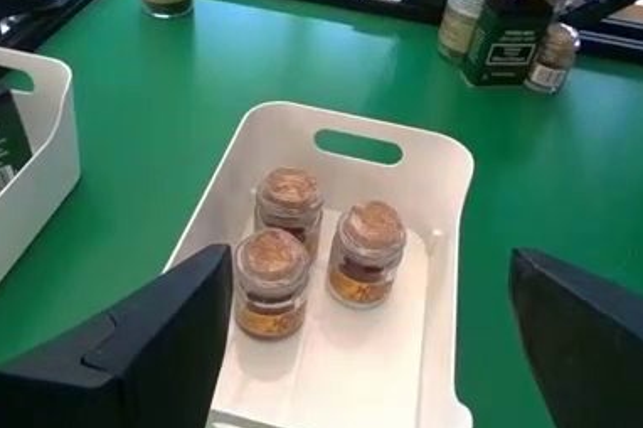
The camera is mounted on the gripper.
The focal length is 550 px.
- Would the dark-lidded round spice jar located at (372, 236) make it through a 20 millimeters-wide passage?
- no
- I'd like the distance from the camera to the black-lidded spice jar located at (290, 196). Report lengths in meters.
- roughly 0.311 meters
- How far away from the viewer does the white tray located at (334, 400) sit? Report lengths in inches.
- roughly 11.3 inches
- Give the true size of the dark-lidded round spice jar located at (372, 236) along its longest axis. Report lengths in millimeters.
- roughly 64 millimeters
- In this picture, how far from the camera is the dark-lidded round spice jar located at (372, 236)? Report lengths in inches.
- roughly 11.6 inches
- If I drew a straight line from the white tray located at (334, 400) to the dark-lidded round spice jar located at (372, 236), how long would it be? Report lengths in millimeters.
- roughly 89 millimeters
